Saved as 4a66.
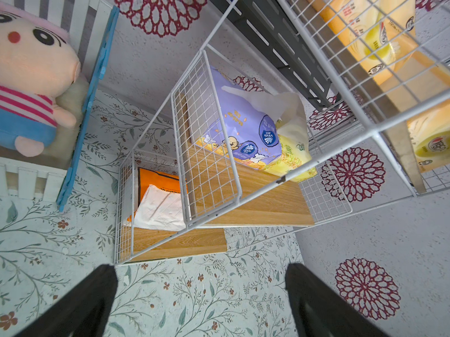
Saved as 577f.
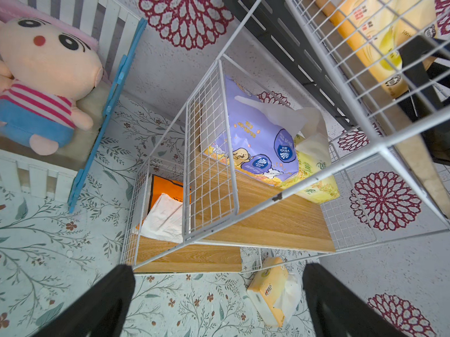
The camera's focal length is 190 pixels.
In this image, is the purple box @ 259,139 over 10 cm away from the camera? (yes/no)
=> yes
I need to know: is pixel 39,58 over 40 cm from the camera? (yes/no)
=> no
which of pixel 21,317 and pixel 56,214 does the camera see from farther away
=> pixel 56,214
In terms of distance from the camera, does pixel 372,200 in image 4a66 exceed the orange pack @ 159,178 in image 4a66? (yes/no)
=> yes
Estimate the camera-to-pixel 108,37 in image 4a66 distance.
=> 28 cm
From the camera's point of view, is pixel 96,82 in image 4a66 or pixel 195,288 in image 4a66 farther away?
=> pixel 195,288 in image 4a66
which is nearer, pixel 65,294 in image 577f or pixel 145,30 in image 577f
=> pixel 65,294 in image 577f
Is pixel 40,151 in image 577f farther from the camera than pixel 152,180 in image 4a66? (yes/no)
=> no
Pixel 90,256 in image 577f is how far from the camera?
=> 32 cm
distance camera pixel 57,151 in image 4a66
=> 29 cm
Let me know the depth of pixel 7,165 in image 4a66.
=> 21 cm
